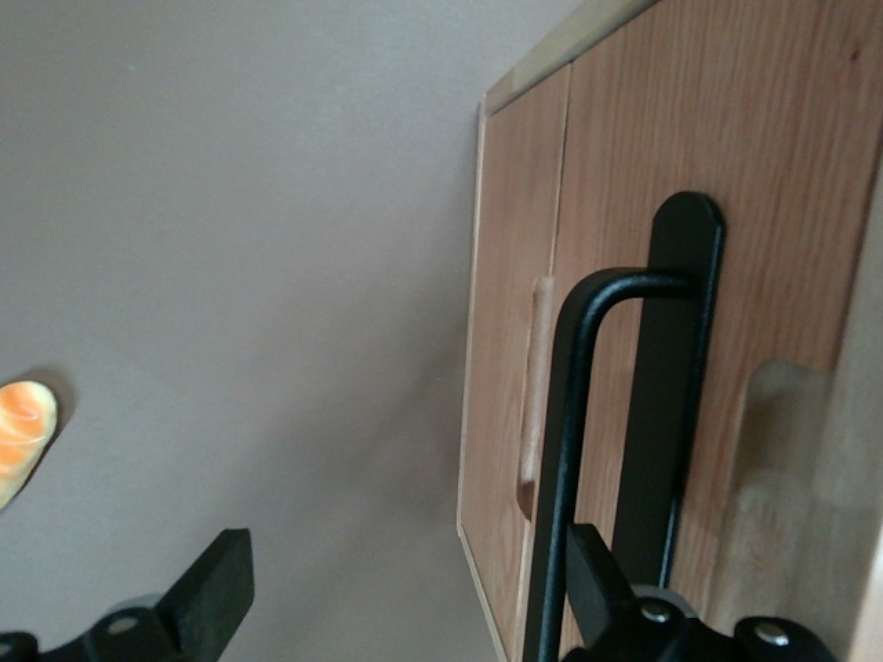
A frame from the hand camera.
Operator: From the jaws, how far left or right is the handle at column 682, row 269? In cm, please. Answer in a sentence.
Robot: The sideways correction needed to align the end effector with the handle at column 682, row 269 is 7.7 cm to the right.
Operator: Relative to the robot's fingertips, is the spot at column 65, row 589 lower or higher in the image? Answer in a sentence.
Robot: In the image, the spot at column 65, row 589 appears lower than the robot's fingertips.
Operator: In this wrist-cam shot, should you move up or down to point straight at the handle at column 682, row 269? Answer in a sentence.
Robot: Pointing the TCP at the handle at column 682, row 269 means moving it in the image up.
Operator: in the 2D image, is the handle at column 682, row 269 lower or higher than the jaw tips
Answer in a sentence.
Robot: The handle at column 682, row 269 is higher in the 2D image.
